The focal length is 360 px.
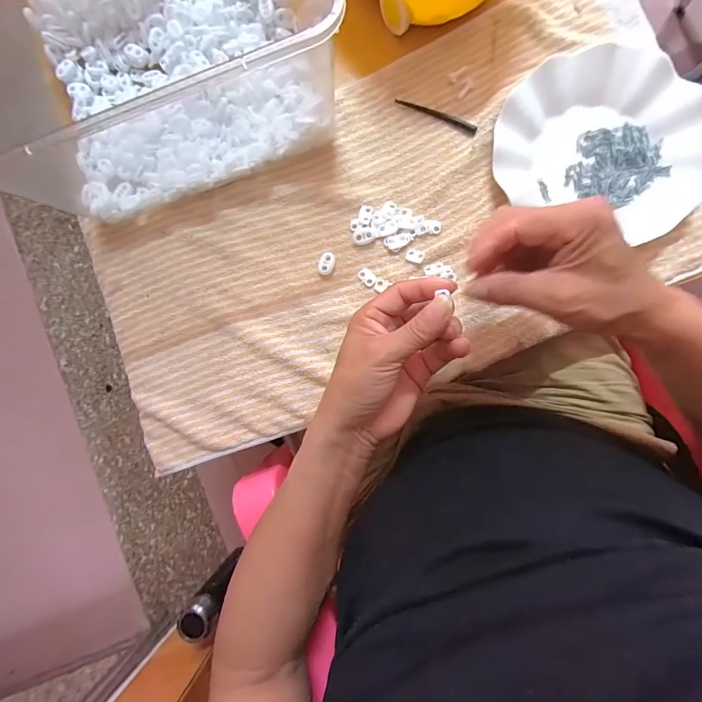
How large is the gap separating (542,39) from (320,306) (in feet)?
1.12

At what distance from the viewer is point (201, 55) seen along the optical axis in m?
0.37

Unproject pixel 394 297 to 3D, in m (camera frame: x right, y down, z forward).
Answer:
(0.033, -0.041, 0.278)

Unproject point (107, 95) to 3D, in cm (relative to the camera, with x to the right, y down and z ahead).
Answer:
(-26.4, -27.7, 39.2)

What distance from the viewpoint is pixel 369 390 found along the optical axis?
0.26 meters

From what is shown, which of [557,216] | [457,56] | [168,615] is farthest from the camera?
[168,615]

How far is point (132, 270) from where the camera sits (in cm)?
38.7

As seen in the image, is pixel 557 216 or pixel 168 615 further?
pixel 168 615

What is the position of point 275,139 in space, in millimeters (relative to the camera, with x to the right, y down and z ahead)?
(-72, -200, 343)

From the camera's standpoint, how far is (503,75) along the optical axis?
0.35m

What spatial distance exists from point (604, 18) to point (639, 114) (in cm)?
10.6

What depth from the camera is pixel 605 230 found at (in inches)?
8.51

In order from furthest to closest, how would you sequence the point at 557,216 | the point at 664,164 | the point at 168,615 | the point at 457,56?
the point at 168,615, the point at 457,56, the point at 664,164, the point at 557,216

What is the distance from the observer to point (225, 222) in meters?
0.38

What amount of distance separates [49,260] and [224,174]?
0.95 meters

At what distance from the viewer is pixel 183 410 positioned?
0.36 metres

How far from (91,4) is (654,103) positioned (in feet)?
1.86

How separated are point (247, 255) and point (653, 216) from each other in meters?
0.38

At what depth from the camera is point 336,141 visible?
369 mm

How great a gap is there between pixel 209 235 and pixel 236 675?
384 mm

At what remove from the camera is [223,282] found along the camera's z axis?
1.220 ft

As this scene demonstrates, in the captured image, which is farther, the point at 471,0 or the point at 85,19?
the point at 85,19
